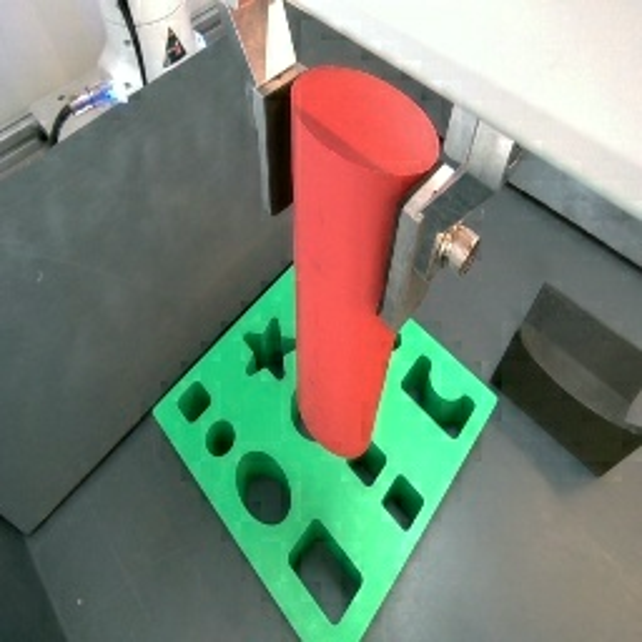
At which pixel can you see a green block, and how far away, in cm?
[322, 465], 34.1 centimetres
Camera distance of point [415, 425]?
35.4 centimetres
What's the depth to the red oval peg near [342, 264]?
14.0 centimetres
